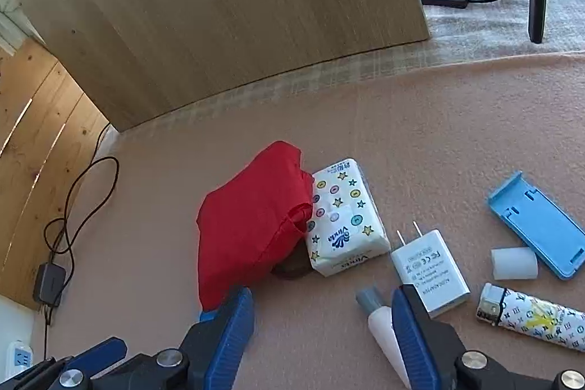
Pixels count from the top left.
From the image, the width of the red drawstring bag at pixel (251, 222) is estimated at 11.3 cm.
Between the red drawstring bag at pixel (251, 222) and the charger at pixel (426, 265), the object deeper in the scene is the red drawstring bag.
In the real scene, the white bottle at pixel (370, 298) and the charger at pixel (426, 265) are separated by 4.3 cm, point to point.
